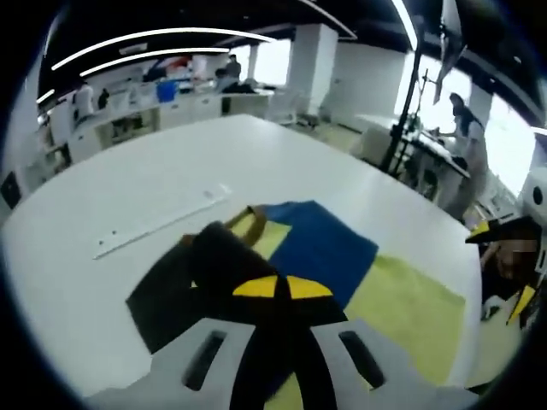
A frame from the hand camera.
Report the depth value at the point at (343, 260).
~9.1 inches
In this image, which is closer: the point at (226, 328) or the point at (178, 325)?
The point at (226, 328)
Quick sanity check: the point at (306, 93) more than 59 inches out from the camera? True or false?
True
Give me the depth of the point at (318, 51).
~117.5 inches
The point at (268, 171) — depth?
~16.3 inches
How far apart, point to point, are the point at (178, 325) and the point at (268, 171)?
~13.9 inches
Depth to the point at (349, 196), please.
~14.6 inches
